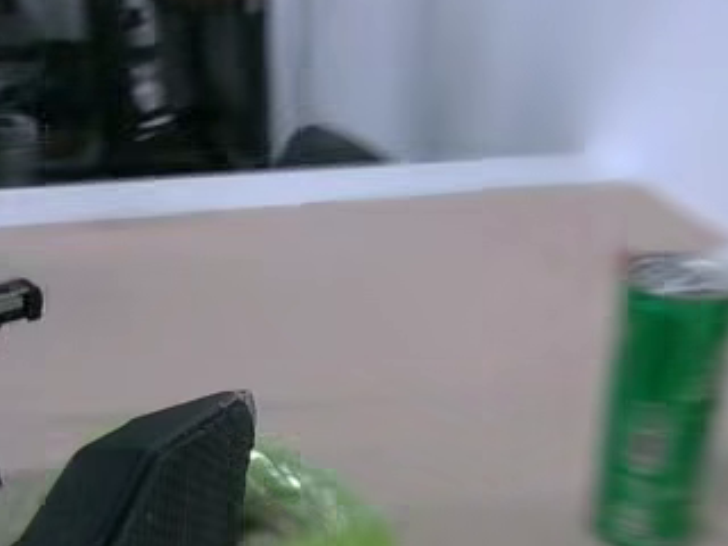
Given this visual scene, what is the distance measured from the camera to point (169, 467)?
0.078 metres

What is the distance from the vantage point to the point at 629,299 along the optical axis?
1.222 ft

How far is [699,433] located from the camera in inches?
14.90

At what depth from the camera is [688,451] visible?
38.1 centimetres

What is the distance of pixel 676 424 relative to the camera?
37.4 centimetres

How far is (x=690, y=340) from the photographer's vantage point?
360mm

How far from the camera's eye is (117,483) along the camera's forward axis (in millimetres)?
74

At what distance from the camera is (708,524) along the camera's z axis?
41.2 cm
